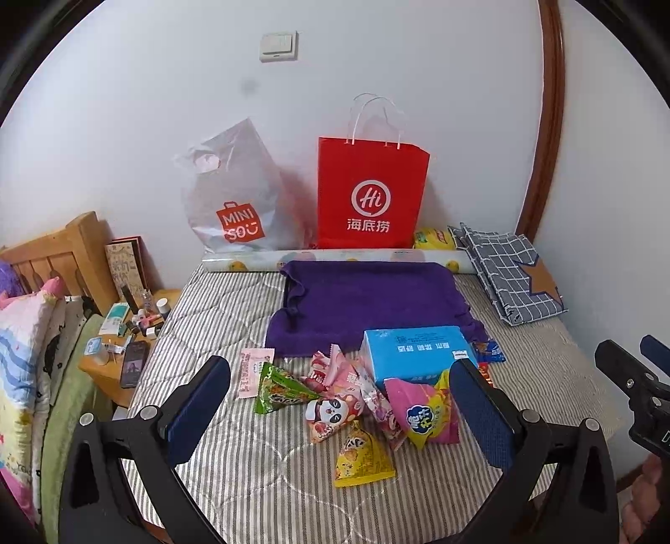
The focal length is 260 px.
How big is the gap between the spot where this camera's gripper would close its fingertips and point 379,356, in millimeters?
210

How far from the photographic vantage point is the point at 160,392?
0.974ft

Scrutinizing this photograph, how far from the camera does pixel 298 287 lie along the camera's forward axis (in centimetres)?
49.1

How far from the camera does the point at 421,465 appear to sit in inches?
9.99

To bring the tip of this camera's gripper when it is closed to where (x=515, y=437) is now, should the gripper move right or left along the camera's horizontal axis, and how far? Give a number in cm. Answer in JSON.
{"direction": "right", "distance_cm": 5.4}

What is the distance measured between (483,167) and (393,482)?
77.5cm

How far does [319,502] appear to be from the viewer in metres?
0.214

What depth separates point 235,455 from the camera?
0.249 metres

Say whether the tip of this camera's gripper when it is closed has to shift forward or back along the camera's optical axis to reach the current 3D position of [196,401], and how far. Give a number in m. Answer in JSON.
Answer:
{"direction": "back", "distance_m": 0.055}

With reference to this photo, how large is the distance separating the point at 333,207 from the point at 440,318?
1.050 ft

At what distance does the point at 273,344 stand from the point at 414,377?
0.689ft

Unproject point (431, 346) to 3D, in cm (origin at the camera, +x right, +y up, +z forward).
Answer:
(12.7, -8.6, 33.9)

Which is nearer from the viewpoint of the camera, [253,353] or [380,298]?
[253,353]

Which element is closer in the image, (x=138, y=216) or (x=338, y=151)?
(x=338, y=151)

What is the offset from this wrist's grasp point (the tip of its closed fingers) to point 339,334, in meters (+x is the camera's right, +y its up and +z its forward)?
(-0.001, -0.039, 0.251)

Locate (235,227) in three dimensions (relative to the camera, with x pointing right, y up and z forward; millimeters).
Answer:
(-226, 125, 516)

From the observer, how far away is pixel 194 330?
15.99 inches

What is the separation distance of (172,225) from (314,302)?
0.520 m

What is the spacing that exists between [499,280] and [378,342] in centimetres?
35.2

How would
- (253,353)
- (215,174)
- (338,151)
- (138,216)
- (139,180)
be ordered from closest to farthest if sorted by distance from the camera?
(253,353) < (215,174) < (338,151) < (139,180) < (138,216)

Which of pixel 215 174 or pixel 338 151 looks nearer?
pixel 215 174

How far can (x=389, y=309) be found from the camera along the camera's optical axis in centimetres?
48.0

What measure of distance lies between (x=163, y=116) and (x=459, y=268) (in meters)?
0.866

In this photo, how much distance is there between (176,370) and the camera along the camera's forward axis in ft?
1.100

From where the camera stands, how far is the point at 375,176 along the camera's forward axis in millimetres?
503

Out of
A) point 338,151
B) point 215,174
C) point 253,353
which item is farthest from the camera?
point 338,151

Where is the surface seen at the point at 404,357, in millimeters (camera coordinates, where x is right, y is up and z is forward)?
(84, -96, 323)
